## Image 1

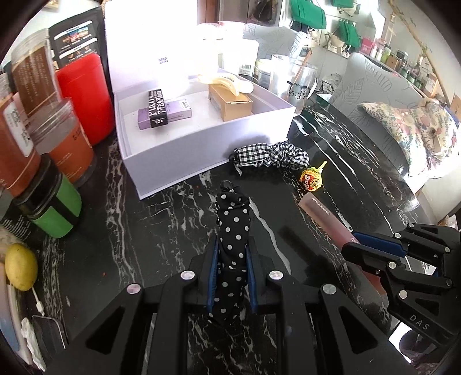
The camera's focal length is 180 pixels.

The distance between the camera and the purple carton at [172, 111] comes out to 0.253 m.
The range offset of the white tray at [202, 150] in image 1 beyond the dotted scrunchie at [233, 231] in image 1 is 0.070 m.
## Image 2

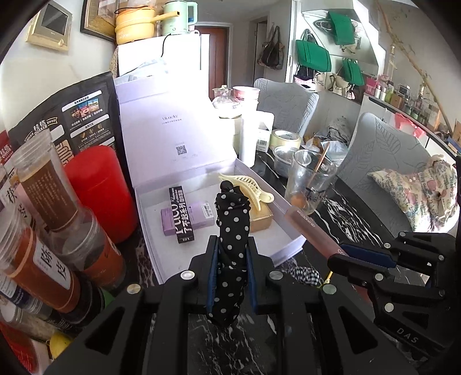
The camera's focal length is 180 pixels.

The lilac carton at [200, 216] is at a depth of 0.300 m.
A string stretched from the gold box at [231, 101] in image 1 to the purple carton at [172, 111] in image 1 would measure 0.094 m.
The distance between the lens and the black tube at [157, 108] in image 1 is 0.224 m.
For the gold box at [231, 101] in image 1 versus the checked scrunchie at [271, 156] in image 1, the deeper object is the gold box.
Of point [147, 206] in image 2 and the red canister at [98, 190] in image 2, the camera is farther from point [147, 206] in image 2.
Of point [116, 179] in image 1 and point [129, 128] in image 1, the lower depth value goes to point [116, 179] in image 1.
